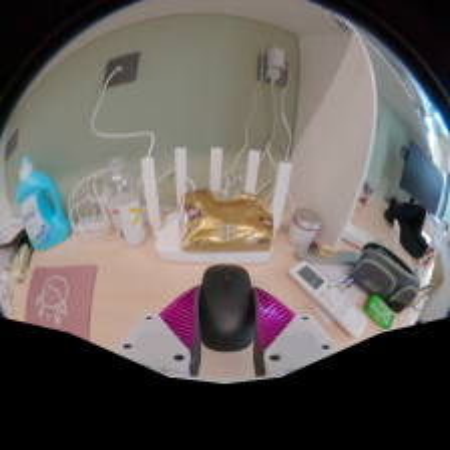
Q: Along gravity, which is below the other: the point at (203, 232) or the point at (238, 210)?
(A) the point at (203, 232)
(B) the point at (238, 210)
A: A
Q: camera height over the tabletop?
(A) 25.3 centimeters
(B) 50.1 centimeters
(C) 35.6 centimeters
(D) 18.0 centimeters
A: A
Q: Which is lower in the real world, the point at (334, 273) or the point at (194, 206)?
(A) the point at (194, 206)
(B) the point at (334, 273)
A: B
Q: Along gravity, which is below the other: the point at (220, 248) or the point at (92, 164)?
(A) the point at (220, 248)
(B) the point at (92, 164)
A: A
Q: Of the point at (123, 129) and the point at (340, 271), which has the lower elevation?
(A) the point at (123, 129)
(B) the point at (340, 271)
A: B
